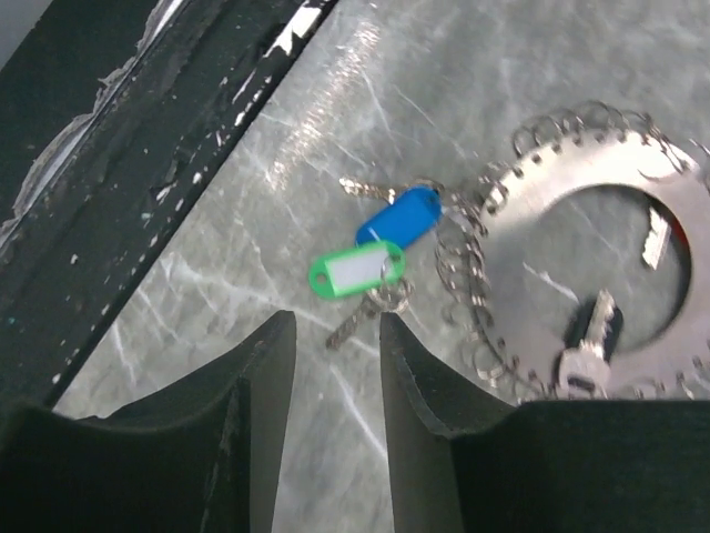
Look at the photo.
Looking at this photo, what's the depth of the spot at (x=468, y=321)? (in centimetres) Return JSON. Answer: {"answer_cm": 24.3}
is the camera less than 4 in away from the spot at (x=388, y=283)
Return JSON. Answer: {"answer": false}
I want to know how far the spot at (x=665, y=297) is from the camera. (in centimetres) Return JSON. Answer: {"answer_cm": 24.7}
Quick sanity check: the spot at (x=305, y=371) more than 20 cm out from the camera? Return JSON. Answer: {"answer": true}
